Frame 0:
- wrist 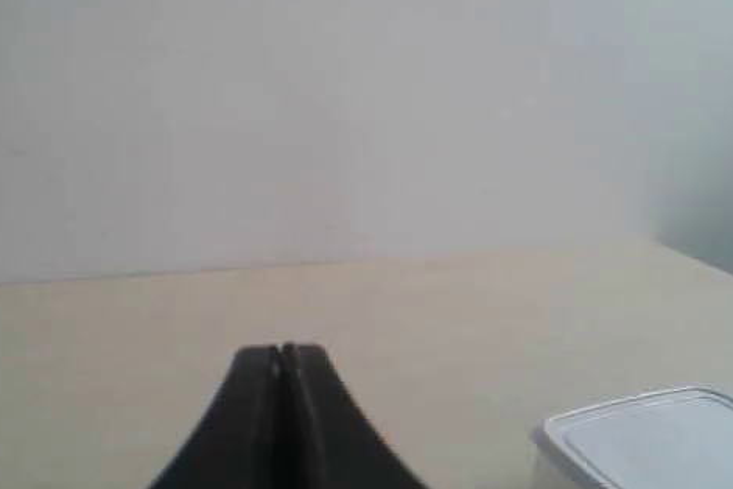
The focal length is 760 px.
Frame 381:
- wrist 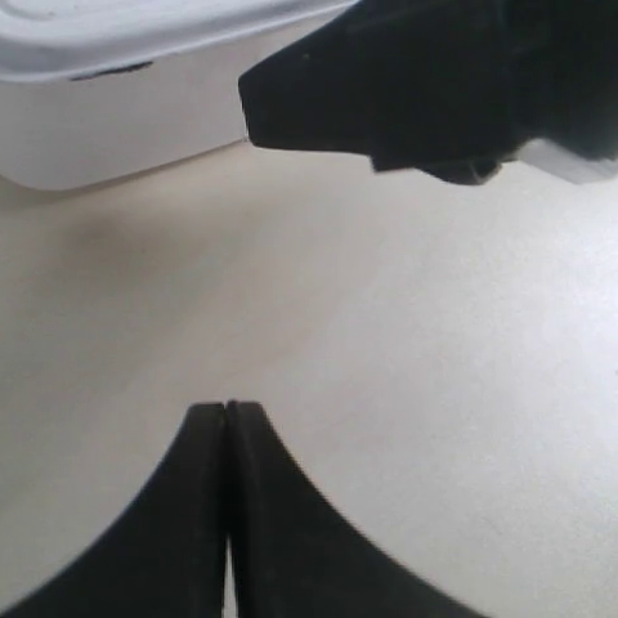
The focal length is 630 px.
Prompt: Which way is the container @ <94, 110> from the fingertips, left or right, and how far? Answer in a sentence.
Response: My estimate is 35 mm to the left.

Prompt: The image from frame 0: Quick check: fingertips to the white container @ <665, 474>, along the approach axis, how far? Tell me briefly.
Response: 251 mm in the pointing direction.

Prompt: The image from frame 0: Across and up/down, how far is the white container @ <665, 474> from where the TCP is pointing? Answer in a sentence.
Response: Adjust 218 mm to the right and 225 mm down.

